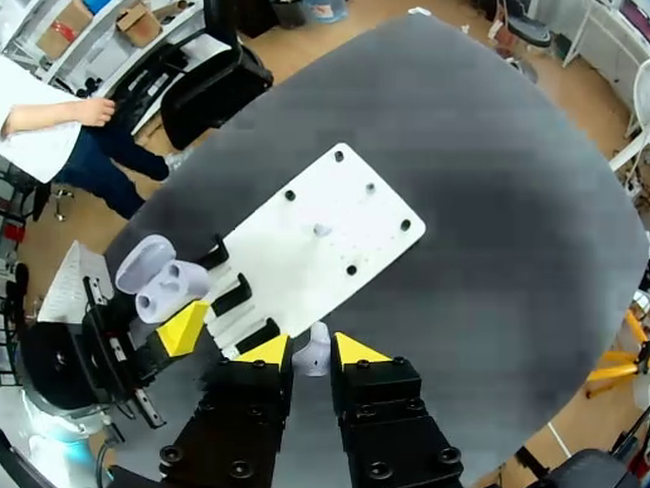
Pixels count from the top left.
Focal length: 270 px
(1) Along the viewing direction, how far away is the surface at <353, 130>? Answer in a sentence.
Solution: It's about 0.345 metres away.
(2) Estimate the real-world distance between the surface at <430, 240> and the surface at <181, 377>. Tell me briefly.
Solution: Around 0.398 metres.
(3) Distance of the surface at <363, 325> from the lens? Tell me briefly.
Solution: 0.290 metres.
(4) How far does the camera sit from the surface at <539, 177>? Answer in a sentence.
Solution: The camera is 0.274 metres from the surface at <539, 177>.
(5) I need to know if the surface at <430, 240> is closer than 0.5 metres to the camera. Reply YES or NO.
Solution: YES
(6) What's the camera depth reading for the surface at <181, 377>? Tell me briefly.
Solution: Depth: 0.323 metres.
